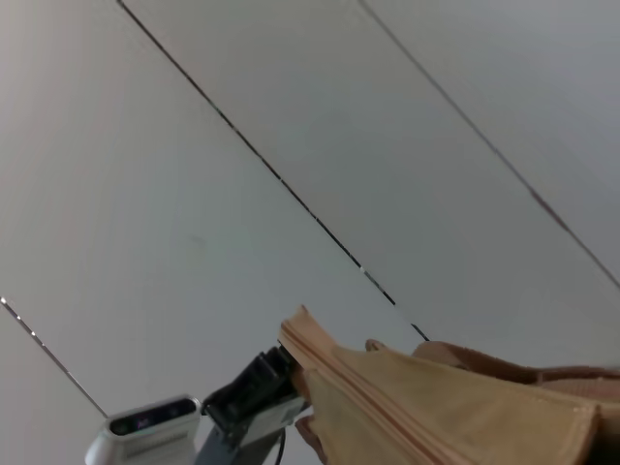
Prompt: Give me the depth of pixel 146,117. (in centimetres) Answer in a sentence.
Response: Along the camera's viewing axis, pixel 146,117 is 86.8 cm out.

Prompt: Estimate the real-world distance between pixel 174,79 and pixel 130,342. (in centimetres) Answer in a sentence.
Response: The segment joining pixel 174,79 and pixel 130,342 has a length of 39.3 cm.

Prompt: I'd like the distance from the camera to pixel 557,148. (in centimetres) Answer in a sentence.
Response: Looking through the camera, pixel 557,148 is about 82.5 cm away.

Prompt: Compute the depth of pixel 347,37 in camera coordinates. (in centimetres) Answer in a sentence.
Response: Pixel 347,37 has a depth from the camera of 80.7 cm.

